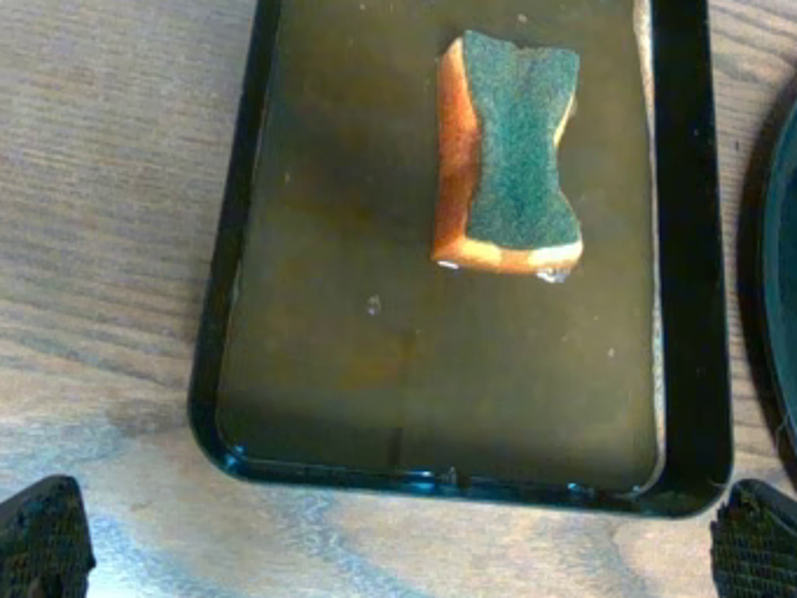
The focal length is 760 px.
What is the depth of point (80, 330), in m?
0.268
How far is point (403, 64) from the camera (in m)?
0.324
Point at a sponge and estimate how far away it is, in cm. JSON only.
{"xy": [503, 213], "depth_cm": 28.0}
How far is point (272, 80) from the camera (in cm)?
30.7
